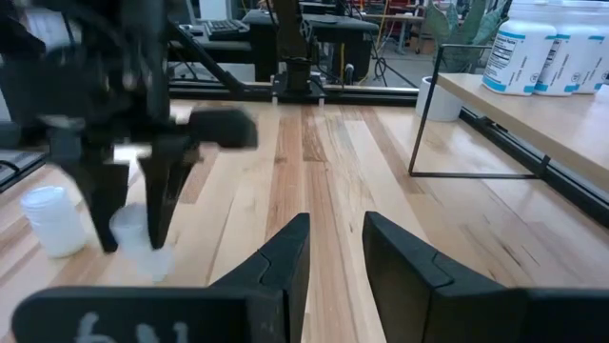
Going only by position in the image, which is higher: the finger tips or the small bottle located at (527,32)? The small bottle located at (527,32)
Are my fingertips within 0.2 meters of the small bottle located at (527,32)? No
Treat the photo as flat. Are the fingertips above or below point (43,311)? Above
